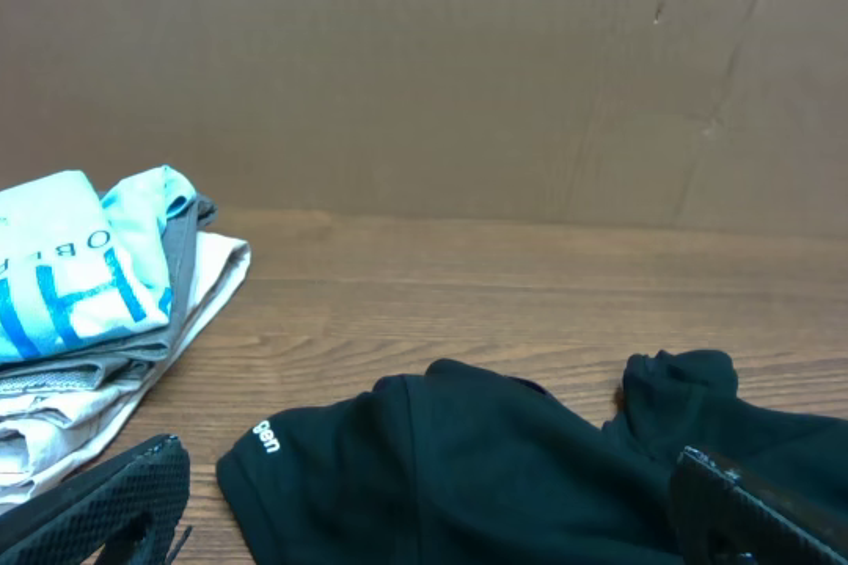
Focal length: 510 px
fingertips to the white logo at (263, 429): 21 cm.
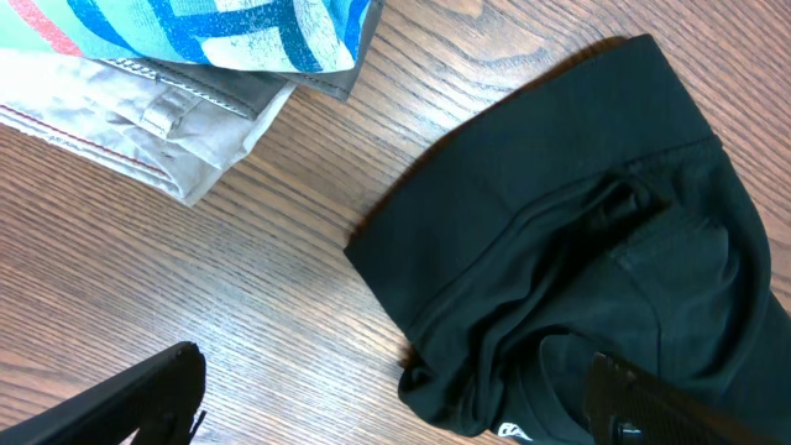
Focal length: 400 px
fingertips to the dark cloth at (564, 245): 15 cm.
